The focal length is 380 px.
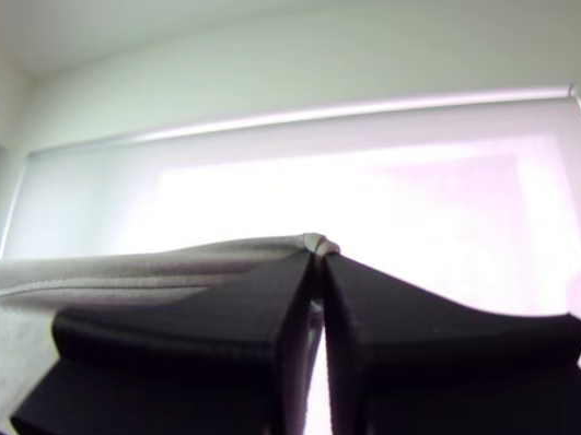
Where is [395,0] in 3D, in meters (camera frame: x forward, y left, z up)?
(0.958, -0.311, 0.646)

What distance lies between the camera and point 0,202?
3.769 feet

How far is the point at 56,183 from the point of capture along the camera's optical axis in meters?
1.077

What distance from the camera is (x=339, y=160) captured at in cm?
83.5

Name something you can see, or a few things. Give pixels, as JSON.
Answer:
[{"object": "shirt", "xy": [70, 279]}]

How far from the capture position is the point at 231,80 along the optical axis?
100.4 cm

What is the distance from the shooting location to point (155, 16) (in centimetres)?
107.7

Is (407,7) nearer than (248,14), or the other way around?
(407,7)

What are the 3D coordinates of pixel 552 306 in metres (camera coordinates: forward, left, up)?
(0.603, -0.509, -0.199)

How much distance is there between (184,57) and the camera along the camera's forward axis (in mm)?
1109

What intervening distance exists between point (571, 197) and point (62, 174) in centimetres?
143.6

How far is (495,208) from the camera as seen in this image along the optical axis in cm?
70.2

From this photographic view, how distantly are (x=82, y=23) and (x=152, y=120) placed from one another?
54.9 cm

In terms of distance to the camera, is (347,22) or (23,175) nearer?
(347,22)

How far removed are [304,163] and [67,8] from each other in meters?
1.065

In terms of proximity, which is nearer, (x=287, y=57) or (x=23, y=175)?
(x=287, y=57)

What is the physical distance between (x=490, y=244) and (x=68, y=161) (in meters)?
1.241

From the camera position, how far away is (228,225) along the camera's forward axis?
0.853m
